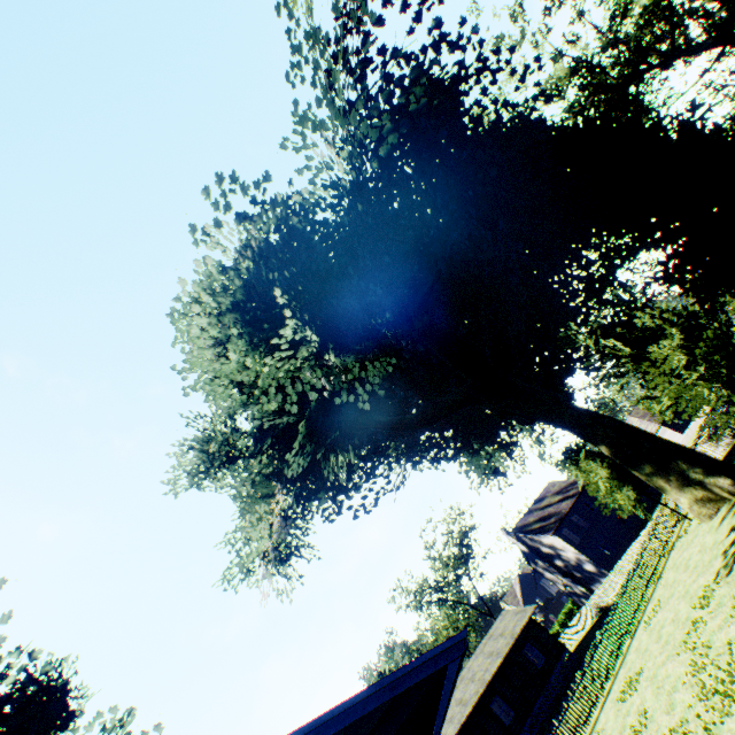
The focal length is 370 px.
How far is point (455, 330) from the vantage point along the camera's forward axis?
2475 centimetres

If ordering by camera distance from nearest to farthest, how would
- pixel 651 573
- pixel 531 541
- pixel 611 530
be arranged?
pixel 651 573 → pixel 611 530 → pixel 531 541

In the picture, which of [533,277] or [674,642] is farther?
[533,277]

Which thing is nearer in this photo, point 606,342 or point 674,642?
point 606,342

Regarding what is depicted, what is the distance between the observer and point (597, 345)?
12.6 metres

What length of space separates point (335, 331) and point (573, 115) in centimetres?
3134

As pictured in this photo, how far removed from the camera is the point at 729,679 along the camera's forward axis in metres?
9.05

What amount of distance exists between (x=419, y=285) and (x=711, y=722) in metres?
21.1

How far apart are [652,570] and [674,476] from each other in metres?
8.08

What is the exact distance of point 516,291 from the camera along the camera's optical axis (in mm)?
17781

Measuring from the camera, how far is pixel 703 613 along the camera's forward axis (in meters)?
12.8

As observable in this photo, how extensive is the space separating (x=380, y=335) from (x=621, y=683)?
1926 cm

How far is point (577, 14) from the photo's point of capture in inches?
1054

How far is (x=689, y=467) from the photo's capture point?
18172 millimetres

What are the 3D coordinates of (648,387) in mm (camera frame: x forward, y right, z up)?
(11922, 9109, -652)

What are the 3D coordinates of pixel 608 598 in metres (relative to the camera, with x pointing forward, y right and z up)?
(33.12, 21.69, -20.86)

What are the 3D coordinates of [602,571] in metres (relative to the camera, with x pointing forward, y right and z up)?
(41.19, 26.32, -22.85)

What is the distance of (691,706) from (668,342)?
996 centimetres

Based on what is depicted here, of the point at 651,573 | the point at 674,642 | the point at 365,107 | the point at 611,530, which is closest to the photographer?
the point at 674,642

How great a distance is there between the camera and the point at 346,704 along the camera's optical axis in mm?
4500

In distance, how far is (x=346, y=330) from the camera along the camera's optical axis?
17.1 m

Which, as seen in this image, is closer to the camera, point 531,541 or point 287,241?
point 287,241

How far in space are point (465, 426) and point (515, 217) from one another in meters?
15.9
